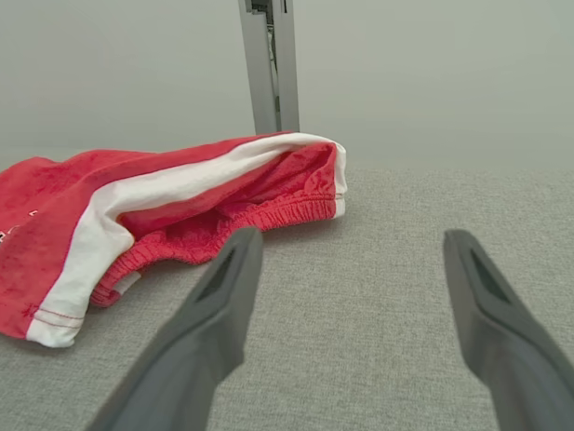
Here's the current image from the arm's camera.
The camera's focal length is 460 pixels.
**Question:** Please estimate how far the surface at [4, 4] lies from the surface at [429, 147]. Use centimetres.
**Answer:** 72.0

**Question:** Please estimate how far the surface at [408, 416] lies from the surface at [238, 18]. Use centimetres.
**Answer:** 63.6

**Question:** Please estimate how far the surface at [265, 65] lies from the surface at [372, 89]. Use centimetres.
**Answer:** 17.4

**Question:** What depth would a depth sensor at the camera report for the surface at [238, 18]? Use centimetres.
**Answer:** 69.5

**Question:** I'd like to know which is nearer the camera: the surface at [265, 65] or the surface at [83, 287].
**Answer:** surface at [83, 287]

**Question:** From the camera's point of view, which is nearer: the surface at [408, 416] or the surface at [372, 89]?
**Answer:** surface at [408, 416]

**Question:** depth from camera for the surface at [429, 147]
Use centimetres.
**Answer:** 73.8

